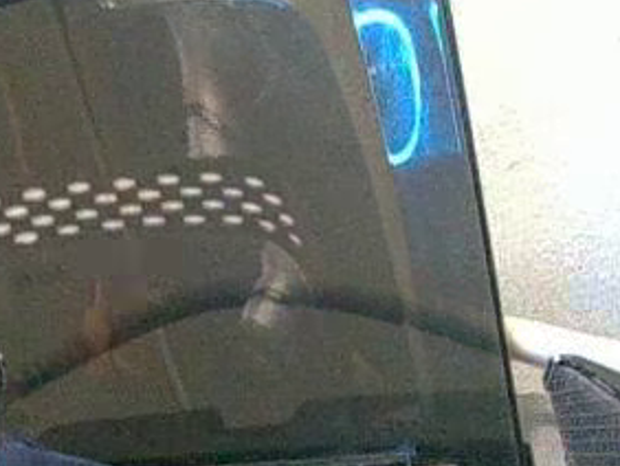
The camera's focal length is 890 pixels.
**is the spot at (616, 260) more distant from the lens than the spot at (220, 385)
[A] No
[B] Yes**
[B]

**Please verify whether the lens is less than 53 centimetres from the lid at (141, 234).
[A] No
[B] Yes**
[B]

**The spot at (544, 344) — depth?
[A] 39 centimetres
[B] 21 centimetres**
[A]

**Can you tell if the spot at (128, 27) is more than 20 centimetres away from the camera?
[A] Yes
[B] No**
[A]

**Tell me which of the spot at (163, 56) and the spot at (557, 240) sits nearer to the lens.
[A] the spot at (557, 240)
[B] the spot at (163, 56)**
[B]

